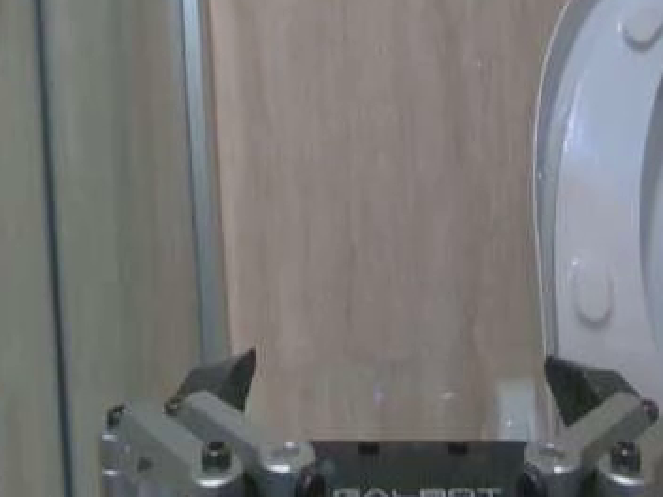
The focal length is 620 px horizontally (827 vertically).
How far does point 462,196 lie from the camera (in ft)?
2.700

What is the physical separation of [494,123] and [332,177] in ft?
0.757

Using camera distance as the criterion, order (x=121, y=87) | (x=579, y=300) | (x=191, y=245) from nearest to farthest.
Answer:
(x=579, y=300) → (x=121, y=87) → (x=191, y=245)

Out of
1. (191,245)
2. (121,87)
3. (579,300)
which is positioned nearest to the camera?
(579,300)

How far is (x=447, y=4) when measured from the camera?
0.827m

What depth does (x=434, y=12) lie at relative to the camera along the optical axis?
82.8 centimetres

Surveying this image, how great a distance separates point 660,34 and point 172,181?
56.2 cm

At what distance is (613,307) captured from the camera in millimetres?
503

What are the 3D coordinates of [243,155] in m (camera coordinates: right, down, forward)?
(-0.123, -0.098, 0.848)

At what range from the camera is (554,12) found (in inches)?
32.10

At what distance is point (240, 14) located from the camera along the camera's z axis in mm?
852

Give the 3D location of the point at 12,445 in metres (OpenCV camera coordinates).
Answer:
(-0.215, 0.098, 0.435)

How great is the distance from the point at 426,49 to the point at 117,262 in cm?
45.7

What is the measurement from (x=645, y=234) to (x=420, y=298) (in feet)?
1.042

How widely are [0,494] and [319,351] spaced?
0.452 meters

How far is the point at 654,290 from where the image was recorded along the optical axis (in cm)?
57.6

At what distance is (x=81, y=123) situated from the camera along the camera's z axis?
54.6 cm

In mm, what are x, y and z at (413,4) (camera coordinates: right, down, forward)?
(112, -257, 831)

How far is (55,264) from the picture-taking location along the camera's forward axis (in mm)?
473

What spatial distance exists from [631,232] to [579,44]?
0.508 ft

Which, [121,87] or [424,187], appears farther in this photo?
[424,187]

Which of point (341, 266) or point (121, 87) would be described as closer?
point (121, 87)

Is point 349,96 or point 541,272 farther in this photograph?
point 349,96
